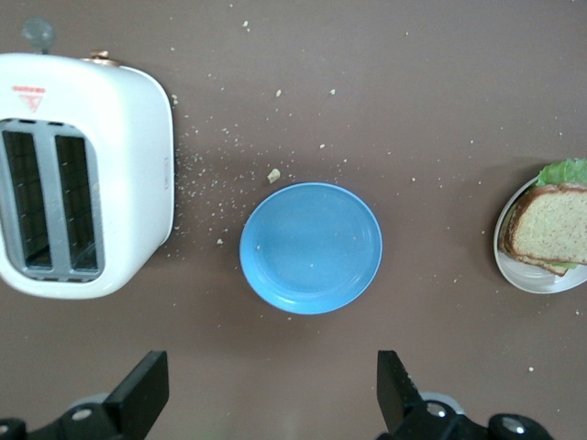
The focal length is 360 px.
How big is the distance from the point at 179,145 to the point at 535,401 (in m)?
0.749

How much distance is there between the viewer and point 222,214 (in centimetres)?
49.2

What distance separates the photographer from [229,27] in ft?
1.370

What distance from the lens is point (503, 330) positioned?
58.8 cm

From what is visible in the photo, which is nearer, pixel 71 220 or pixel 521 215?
pixel 71 220

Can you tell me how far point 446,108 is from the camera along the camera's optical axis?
1.522ft

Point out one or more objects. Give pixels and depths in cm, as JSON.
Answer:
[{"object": "sandwich", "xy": [555, 229], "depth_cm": 46.4}, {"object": "beige plate", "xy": [532, 280], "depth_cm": 54.3}]

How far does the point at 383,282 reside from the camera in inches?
21.45

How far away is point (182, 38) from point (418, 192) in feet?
1.189

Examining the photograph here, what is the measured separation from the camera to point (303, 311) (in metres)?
0.524

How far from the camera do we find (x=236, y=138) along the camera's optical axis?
46.0 cm

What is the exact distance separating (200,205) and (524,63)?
1.514 ft

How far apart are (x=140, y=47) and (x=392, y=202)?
1.233ft

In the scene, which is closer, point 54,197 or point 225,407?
point 54,197

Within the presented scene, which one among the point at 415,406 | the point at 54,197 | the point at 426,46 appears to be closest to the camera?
the point at 415,406

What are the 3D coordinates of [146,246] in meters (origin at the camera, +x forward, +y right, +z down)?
(0.384, -0.163, 0.024)

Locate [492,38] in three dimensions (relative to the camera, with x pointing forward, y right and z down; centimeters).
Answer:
(43.9, 24.5, -23.1)

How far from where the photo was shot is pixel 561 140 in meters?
0.489
